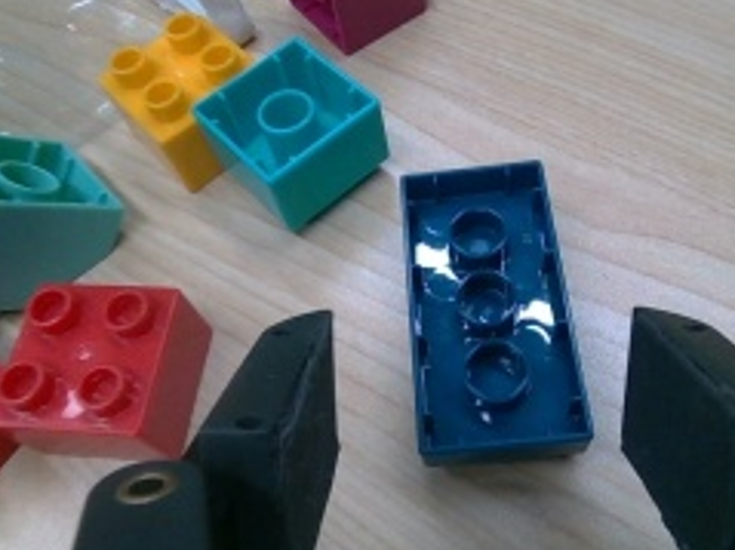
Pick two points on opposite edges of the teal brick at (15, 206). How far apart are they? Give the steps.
Real size ≈ 4.3 cm
Endpoints: (1, 313), (25, 139)
Apparent size = √((25 − 1)² + (313 − 139)²) = 176 px
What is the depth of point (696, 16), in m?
0.18
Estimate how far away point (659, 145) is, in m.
0.16
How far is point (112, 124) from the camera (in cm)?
18.2
